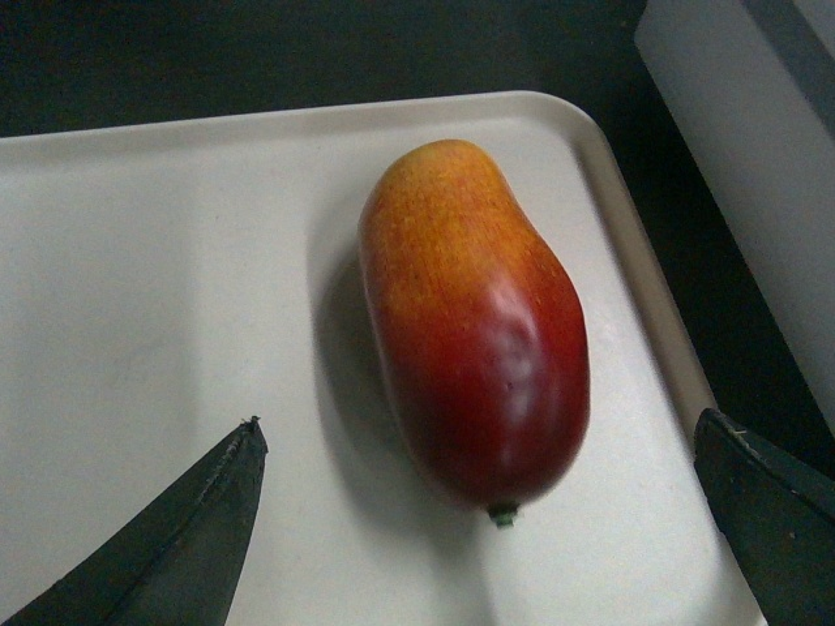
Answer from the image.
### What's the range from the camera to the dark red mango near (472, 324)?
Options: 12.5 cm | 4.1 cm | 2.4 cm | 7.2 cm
12.5 cm

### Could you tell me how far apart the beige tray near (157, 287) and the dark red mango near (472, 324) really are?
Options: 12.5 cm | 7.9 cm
12.5 cm

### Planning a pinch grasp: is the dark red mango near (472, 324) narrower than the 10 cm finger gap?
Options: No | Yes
Yes

